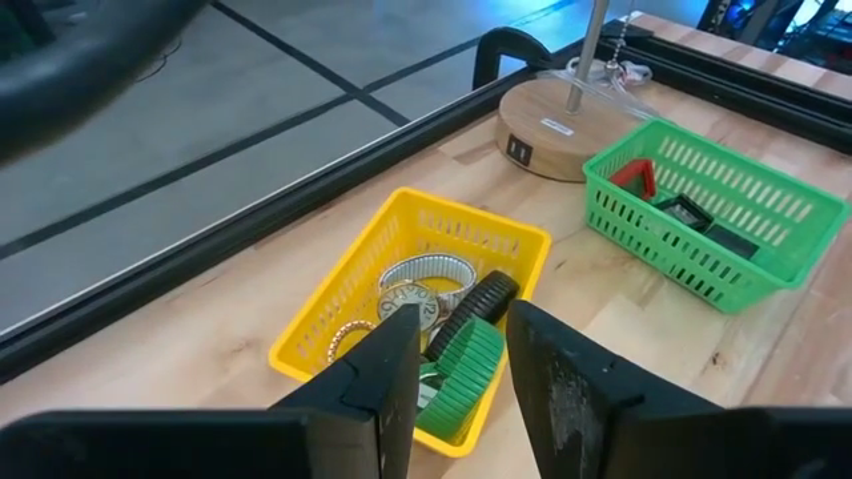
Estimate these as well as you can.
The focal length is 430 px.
> Someone faces the lens and wants the red block at (637, 173). Starting from the black disc at (485, 298), which way should they reach, their left or right? Return JSON.
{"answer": "left"}
> Which way should the red block at (637, 173) slide to reach the farther side edge of the photo, right or left? Return JSON.
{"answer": "left"}
